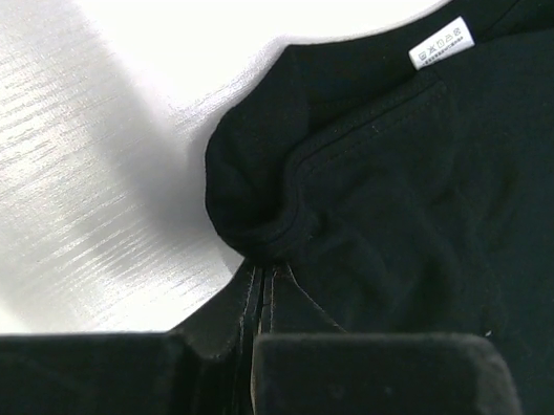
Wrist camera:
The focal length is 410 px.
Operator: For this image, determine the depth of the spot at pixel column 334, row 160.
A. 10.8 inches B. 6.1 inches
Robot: B
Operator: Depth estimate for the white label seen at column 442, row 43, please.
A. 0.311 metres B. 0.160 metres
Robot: B
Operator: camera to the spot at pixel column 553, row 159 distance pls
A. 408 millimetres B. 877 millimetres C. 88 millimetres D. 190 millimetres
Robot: D
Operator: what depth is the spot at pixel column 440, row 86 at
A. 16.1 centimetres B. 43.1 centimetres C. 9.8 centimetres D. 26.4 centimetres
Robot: A
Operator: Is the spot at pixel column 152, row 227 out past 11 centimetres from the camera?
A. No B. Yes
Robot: B
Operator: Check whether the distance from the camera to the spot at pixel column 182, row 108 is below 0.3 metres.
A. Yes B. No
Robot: A
